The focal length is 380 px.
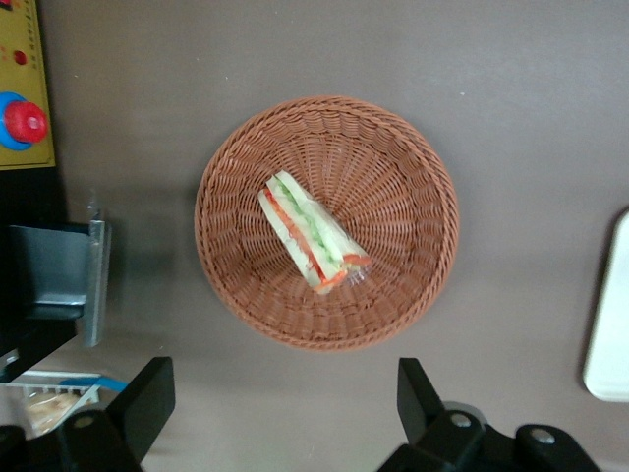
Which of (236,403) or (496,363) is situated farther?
(236,403)

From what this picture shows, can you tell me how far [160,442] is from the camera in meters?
0.599

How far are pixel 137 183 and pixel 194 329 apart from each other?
21.3 centimetres

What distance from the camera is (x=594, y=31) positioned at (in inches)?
15.60

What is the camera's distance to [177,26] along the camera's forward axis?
426 mm

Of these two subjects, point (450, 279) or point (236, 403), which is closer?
point (450, 279)

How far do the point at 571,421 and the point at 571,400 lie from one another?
0.034 m

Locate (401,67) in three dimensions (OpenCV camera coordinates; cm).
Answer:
(9.3, -19.2, 42.0)

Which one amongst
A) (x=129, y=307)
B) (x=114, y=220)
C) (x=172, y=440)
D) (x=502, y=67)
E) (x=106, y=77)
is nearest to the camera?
(x=502, y=67)

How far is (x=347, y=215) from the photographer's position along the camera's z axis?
451mm

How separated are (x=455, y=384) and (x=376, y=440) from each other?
146 millimetres

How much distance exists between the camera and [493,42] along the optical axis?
406mm

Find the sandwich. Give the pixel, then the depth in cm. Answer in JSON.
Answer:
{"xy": [313, 235], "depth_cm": 37.8}

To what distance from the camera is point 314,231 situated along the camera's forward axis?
1.247 feet

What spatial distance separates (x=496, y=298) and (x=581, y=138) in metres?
0.210

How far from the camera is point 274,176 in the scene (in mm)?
433

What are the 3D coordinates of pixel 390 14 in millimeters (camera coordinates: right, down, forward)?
(79, -243, 406)

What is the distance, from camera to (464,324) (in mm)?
501

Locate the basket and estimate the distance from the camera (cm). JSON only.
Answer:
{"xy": [413, 188], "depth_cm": 43.8}
